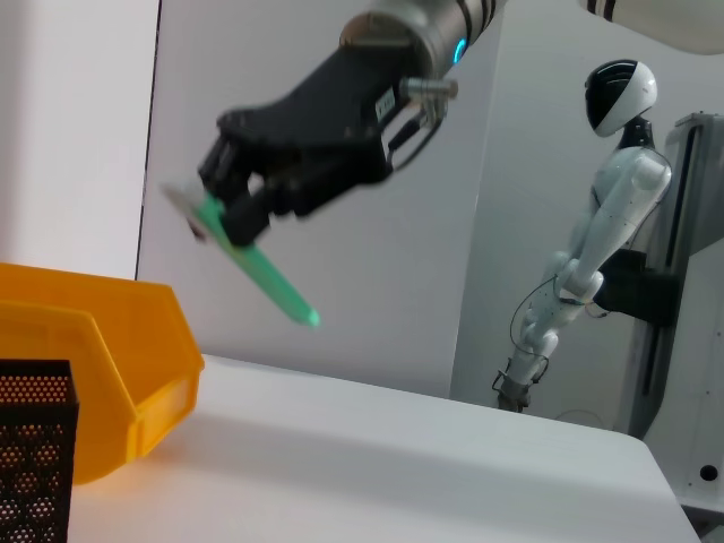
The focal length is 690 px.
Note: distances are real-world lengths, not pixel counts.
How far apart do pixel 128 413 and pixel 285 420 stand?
0.220 meters

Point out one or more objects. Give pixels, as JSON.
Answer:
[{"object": "glue stick", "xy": [268, 281]}]

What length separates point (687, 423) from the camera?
5.887ft

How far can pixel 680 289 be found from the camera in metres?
1.830

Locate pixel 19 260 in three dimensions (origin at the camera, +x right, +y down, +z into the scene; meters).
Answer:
(-0.307, -0.012, 0.639)

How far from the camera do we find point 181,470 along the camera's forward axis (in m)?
0.493

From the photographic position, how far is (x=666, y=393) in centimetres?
181.6

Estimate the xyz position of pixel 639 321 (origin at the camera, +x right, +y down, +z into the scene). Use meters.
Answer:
(0.812, 0.136, 1.981)

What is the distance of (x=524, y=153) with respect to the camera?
2169 mm

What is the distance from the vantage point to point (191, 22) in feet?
2.610

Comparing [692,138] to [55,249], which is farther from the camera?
[692,138]

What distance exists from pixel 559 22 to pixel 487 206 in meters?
0.598

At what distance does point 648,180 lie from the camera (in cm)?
174.3

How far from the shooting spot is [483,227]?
2.206m

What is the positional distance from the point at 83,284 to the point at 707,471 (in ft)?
5.749

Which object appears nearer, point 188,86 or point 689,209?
point 188,86

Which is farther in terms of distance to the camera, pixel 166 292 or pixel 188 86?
pixel 188 86

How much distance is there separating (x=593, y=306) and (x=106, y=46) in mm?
1741
